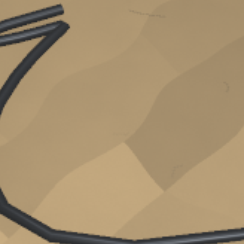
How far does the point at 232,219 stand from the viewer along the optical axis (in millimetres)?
279

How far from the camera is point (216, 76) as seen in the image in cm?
32.0

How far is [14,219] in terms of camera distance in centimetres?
27.2

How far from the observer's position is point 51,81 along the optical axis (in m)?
0.314

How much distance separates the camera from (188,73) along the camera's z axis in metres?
0.320
